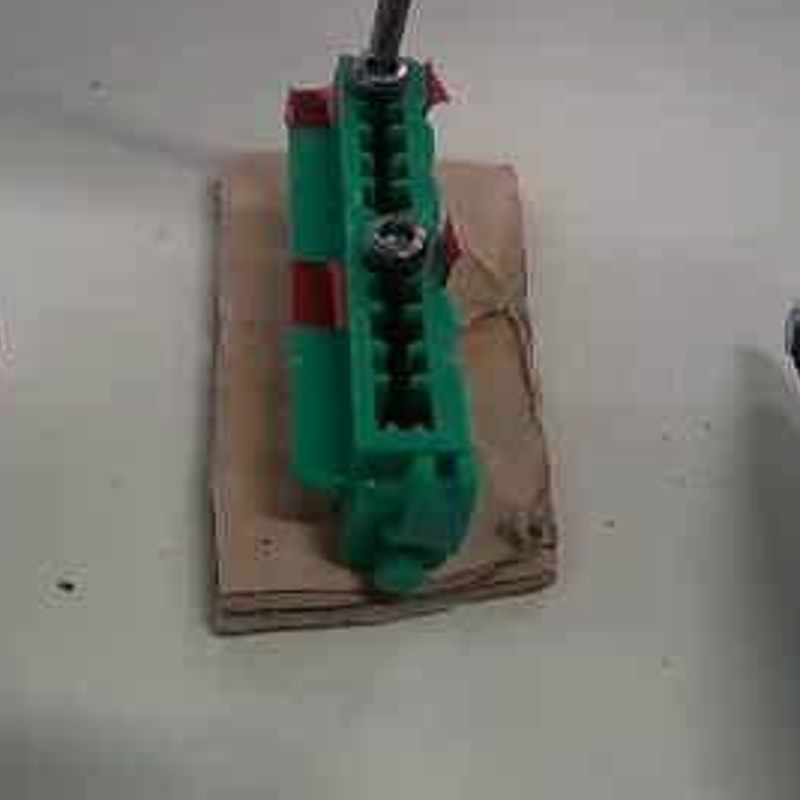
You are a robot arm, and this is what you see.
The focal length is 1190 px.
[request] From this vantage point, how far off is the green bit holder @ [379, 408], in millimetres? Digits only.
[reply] 87
